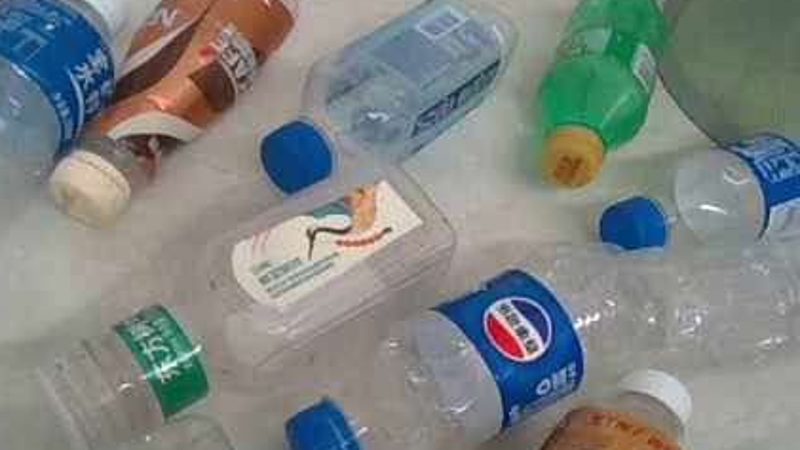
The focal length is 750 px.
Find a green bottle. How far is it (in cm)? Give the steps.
Location: (595, 88)
Edges: (549, 68), (648, 101)
Span in the image = √((648 − 549)² + (101 − 68)²) = 104 px
True span ≈ 5.6 cm
Depth = focal length × true span ÷ span in the image = 750 × 5.6 ÷ 104 = 40.4 cm
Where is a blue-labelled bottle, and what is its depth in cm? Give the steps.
Location: (398, 88)
Edges: (357, 41), (418, 150)
Span in the image = √((418 − 357)² + (150 − 41)²) = 125 px
True span ≈ 6.2 cm
Depth = focal length × true span ÷ span in the image = 750 × 6.2 ÷ 125 = 37.2 cm
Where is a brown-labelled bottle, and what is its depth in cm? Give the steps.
Location: (219, 23)
Edges: (127, 49), (214, 120)
Span in the image = √((214 − 127)² + (120 − 49)²) = 112 px
True span ≈ 5.0 cm
Depth = focal length × true span ÷ span in the image = 750 × 5.0 ÷ 112 = 33.5 cm
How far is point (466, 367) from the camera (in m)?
0.272
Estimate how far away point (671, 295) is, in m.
0.310
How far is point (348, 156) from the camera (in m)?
0.353
